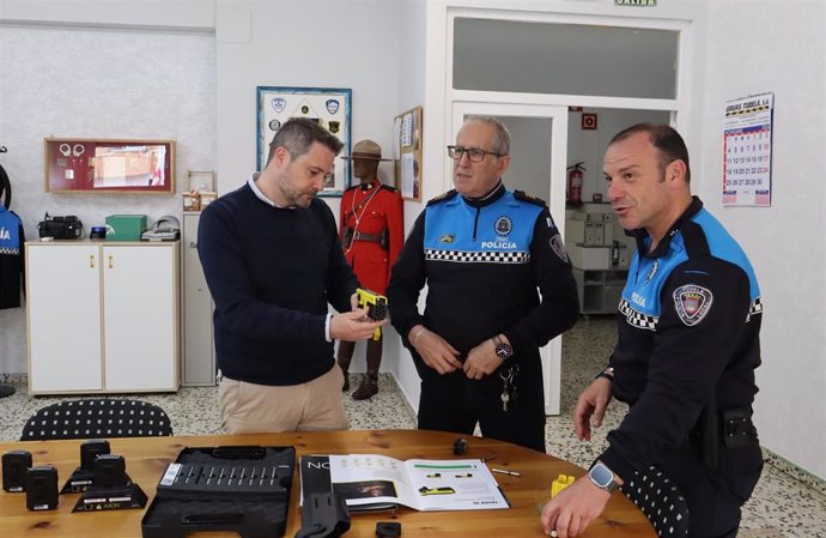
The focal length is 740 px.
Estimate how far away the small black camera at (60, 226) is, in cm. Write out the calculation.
Edges: (37, 225), (83, 228)
True size ~ 31.7 cm
Size in pixels = sqrt((83 - 37)**2 + (228 - 225)**2) = 46 px
Distance = focal length * true size / size in pixels = 740 * 31.7 / 46 = 510.0 cm
